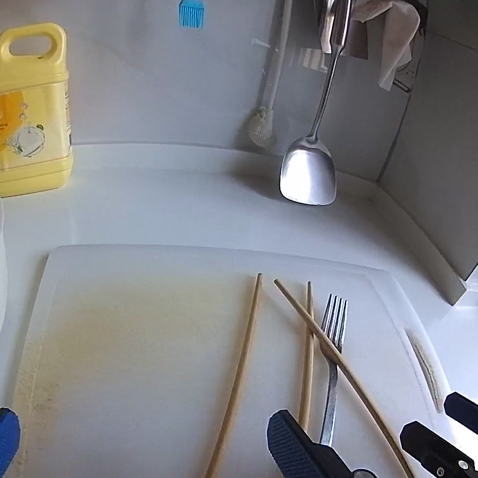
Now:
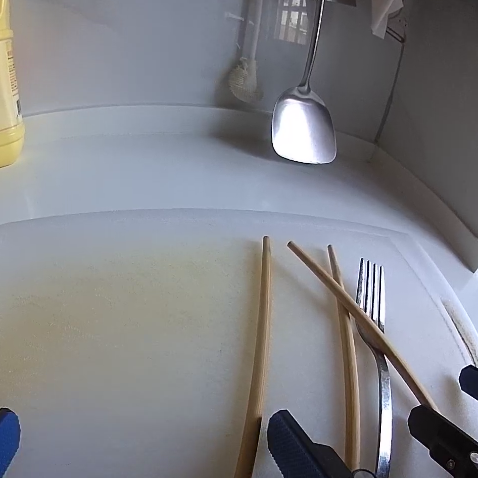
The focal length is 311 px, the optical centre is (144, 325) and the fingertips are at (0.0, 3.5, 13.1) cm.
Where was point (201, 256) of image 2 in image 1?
[211, 286]
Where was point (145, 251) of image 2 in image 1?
[172, 279]
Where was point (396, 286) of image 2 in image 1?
[364, 316]
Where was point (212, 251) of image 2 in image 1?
[218, 282]
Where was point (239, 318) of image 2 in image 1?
[233, 333]
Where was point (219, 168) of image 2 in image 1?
[232, 208]
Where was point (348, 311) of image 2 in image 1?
[314, 335]
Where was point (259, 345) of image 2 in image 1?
[242, 358]
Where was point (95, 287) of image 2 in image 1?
[138, 303]
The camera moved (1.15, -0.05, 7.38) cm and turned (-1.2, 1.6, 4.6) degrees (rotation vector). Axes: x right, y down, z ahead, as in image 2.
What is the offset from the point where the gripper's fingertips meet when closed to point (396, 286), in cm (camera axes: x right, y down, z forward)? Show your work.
In image 1: (364, 316)
Lens distortion: too large to triangulate
Depth ~ 17.0 cm
Right of the camera ~ 18.4 cm
Down from the camera ~ -2.8 cm
From the fingertips = (right, down, depth) - fingertips = (18.4, -2.8, 17.0) - (0.0, 3.5, 13.1) = (18.4, -6.3, 3.9) cm
Between the fingers? no
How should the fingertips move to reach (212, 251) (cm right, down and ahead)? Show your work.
In image 1: (218, 282)
Lens distortion: too large to triangulate
Depth ~ 17.6 cm
Right of the camera ~ 4.0 cm
Down from the camera ~ -4.3 cm
From the fingertips = (right, down, depth) - fingertips = (4.0, -4.3, 17.6) - (0.0, 3.5, 13.1) = (4.0, -7.8, 4.5) cm
Between the fingers? no
